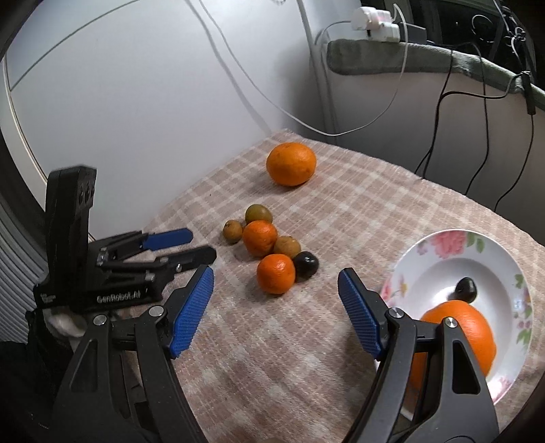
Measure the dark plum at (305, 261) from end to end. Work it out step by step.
Physical span ≈ 2.7 cm
Edge pixels: (303, 251), (309, 278)
Apparent span = √((309 − 303)² + (278 − 251)²) = 28 px
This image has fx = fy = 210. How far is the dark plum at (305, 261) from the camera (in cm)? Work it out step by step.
Depth = focal length × physical span ÷ apparent span = 210 × 2.7 ÷ 28 = 20.2 cm
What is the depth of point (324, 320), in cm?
16.2
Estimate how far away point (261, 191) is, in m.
0.317
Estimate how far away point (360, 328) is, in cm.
7.8
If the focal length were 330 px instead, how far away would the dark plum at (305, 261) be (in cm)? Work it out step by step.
Depth = focal length × physical span ÷ apparent span = 330 × 2.7 ÷ 28 = 31.8 cm
